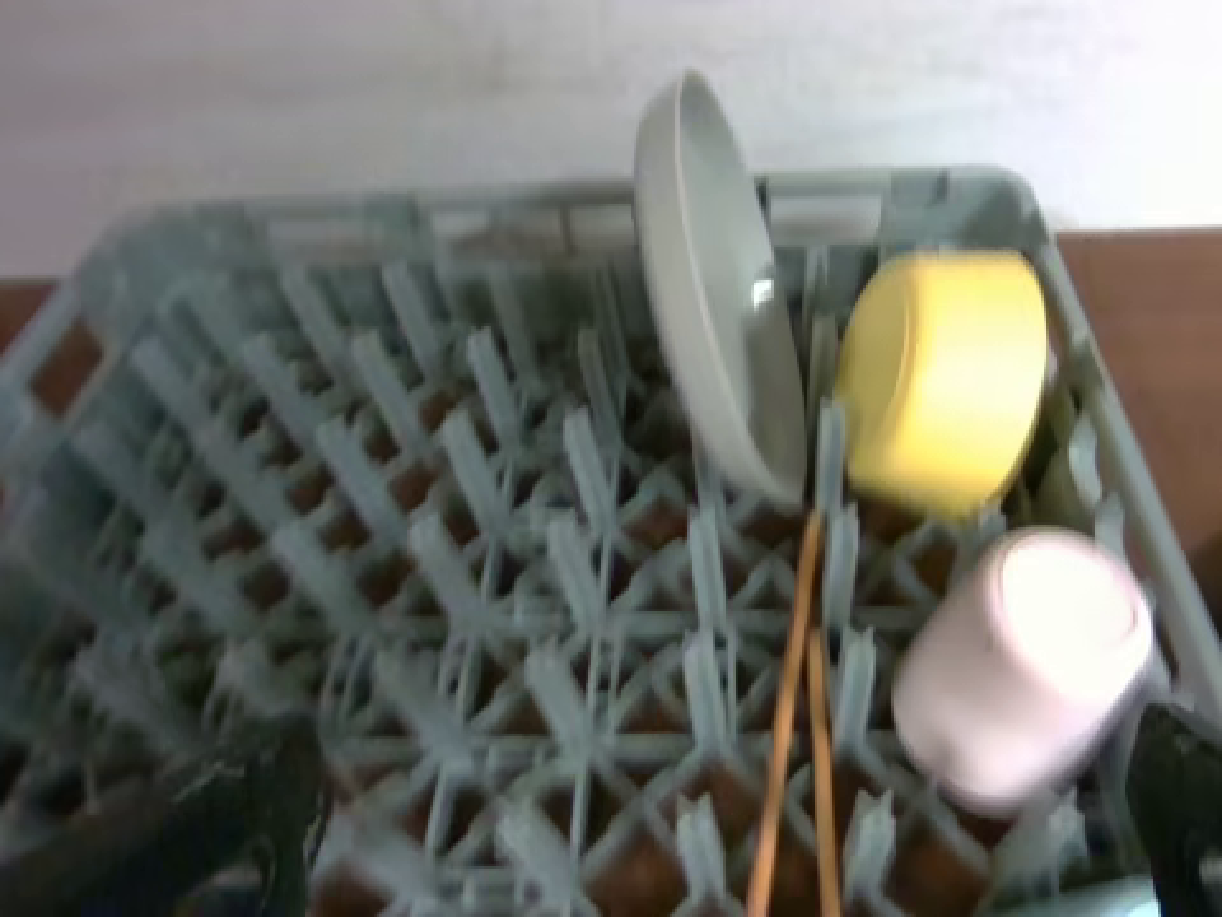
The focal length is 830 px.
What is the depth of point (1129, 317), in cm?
50.3
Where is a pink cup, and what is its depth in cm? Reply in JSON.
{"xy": [1029, 650], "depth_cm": 25.4}
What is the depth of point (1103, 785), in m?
0.313
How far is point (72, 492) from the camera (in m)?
0.392
